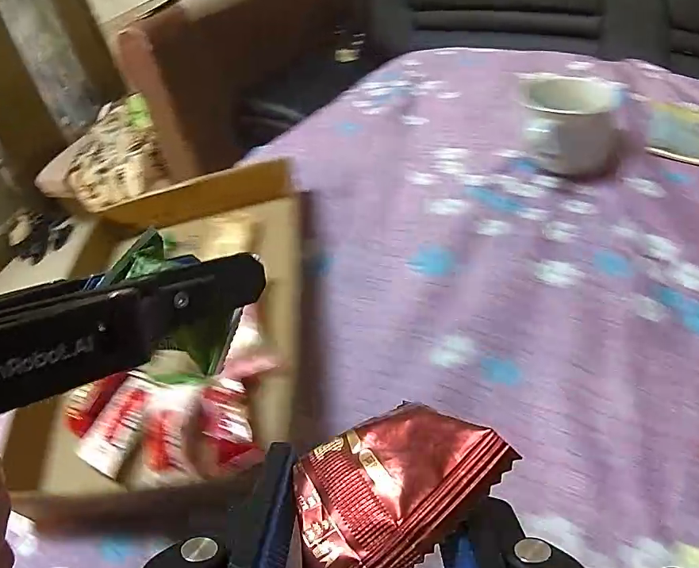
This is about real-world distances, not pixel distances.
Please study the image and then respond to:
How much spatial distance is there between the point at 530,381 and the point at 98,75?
351.1 cm

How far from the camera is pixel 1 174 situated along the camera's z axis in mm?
2434

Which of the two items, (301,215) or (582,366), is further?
(301,215)

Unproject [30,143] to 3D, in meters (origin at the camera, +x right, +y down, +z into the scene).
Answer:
(-2.033, -0.945, 2.554)

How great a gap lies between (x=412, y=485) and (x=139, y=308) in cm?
7.5

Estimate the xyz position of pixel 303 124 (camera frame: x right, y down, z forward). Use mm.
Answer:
(-56, -194, 570)

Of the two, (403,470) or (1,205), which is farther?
(1,205)

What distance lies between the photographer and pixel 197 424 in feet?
0.859

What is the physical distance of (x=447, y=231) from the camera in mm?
353

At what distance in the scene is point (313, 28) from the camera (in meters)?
1.550

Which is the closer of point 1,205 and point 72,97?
point 1,205

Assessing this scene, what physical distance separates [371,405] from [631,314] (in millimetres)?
165

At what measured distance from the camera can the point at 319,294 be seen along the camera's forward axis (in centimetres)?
33.9

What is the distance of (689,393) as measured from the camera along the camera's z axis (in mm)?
211

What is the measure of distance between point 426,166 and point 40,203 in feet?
10.234

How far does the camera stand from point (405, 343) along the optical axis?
28.9 cm

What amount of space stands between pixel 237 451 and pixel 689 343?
262mm

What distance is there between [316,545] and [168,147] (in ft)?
4.996

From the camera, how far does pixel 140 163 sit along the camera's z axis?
1.629 metres

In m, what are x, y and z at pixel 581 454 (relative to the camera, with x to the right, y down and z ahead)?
(0.114, 0.081, 0.209)

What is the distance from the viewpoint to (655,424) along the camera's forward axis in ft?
0.676

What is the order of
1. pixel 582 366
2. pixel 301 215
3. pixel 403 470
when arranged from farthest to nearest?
pixel 301 215 → pixel 582 366 → pixel 403 470

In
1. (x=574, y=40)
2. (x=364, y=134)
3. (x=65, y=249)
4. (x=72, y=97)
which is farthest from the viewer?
(x=72, y=97)
